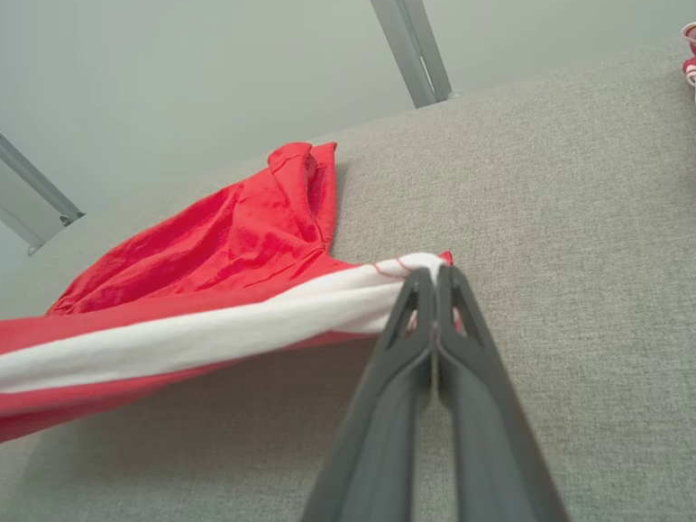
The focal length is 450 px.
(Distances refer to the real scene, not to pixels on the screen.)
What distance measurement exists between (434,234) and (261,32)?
21.85 inches

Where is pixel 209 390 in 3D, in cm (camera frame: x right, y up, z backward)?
(-7.9, -7.6, -27.5)

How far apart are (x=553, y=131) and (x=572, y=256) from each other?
0.393 feet

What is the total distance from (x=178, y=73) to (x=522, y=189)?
0.684 meters

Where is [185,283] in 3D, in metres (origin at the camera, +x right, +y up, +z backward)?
(-0.108, -0.015, -0.319)

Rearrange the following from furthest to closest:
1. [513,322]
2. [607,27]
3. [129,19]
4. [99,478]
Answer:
[129,19], [607,27], [99,478], [513,322]

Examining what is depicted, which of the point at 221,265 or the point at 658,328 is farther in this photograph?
the point at 221,265

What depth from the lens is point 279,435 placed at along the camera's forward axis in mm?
217

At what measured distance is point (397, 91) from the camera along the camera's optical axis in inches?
27.38

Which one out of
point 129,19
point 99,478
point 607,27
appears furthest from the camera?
point 129,19

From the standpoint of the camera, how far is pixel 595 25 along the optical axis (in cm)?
54.1

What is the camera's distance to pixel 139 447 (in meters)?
0.278

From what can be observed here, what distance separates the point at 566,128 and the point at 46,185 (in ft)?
3.571

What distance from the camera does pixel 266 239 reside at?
30.5cm

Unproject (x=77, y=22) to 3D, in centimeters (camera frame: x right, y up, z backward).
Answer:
(-42.2, 37.3, -73.8)

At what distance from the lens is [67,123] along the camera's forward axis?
0.894m

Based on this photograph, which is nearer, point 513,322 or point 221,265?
point 513,322

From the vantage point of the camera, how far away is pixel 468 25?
1.959 ft

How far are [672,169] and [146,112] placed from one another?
0.842 metres

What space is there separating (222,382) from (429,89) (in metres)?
0.562

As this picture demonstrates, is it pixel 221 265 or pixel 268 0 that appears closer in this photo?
pixel 221 265

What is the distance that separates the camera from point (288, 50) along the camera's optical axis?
2.269 feet

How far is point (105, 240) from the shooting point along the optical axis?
1.755ft
